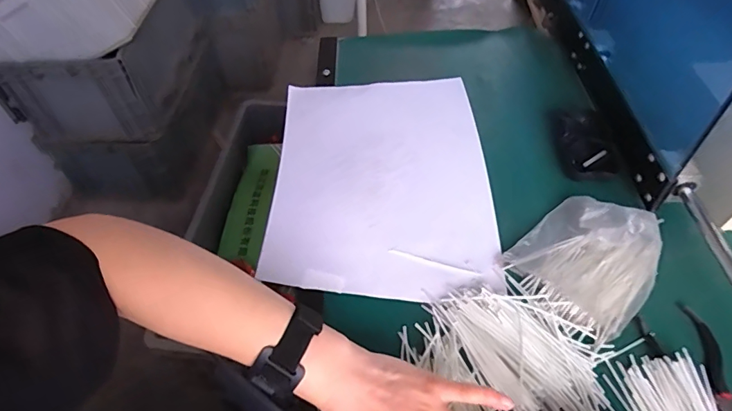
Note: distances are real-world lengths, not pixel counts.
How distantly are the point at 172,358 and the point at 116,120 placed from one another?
2.821 feet

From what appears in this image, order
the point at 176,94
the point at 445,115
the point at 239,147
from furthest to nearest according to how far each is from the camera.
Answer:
the point at 176,94
the point at 239,147
the point at 445,115

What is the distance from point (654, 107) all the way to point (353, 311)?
44.1 centimetres

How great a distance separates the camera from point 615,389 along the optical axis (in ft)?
1.260

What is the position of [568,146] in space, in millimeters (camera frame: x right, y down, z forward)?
(240, -70, 552)

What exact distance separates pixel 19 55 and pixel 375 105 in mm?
1146

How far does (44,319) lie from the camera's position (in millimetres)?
229

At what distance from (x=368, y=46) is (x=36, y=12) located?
0.921m

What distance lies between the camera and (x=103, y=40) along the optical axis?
4.016 feet

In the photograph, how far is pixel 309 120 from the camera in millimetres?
611

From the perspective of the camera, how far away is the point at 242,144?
3.280 ft

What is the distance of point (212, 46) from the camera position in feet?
5.316

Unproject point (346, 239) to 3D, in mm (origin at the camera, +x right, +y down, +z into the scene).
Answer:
(-22, 37, 484)

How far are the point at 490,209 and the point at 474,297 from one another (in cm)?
12.5

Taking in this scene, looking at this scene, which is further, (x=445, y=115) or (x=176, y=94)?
(x=176, y=94)

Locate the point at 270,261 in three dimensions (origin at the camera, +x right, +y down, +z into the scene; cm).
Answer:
(-10.0, 5.8, 45.6)

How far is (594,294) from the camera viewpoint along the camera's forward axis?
0.436 metres

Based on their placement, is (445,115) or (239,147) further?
(239,147)

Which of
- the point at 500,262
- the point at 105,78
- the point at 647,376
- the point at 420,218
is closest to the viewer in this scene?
the point at 647,376

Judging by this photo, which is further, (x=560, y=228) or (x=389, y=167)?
(x=389, y=167)

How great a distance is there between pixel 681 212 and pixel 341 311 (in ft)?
1.181

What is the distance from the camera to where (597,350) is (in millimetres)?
404

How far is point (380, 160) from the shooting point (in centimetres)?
56.7
